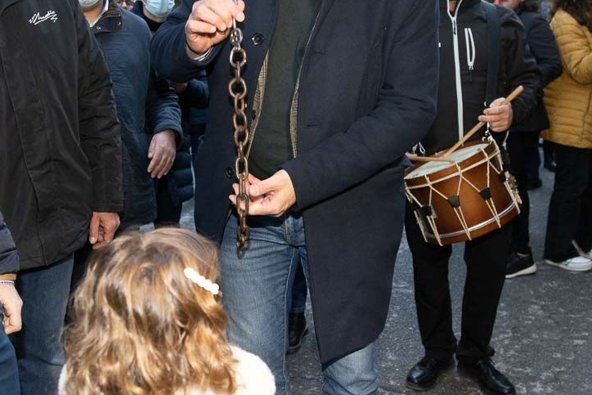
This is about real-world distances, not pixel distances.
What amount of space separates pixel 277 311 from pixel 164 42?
0.97m

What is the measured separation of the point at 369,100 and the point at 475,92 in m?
1.46

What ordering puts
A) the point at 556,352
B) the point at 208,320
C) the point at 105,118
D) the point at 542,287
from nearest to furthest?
the point at 208,320, the point at 105,118, the point at 556,352, the point at 542,287

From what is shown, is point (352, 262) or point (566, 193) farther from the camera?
point (566, 193)

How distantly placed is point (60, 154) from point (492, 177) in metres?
1.81

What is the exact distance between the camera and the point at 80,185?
8.29ft

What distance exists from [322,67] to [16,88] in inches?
40.6

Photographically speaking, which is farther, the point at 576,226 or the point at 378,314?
the point at 576,226

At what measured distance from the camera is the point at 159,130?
12.6ft

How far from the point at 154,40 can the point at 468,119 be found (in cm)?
176

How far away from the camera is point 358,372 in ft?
7.53

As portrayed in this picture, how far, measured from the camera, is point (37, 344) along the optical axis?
2616 millimetres

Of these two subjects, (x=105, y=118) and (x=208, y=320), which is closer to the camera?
(x=208, y=320)

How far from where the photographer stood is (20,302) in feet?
6.67

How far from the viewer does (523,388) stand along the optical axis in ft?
11.9

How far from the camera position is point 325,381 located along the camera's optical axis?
2413 mm

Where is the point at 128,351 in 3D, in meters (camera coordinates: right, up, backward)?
(-0.38, -0.35, -1.62)

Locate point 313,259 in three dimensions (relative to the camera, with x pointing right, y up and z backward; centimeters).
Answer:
(5, -19, -217)

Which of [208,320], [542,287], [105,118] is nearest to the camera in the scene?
[208,320]

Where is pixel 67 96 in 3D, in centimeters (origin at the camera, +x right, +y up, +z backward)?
(-81, 36, -243)

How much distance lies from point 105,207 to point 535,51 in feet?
10.9

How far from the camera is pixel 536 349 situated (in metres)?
4.05

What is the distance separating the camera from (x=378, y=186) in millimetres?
2239
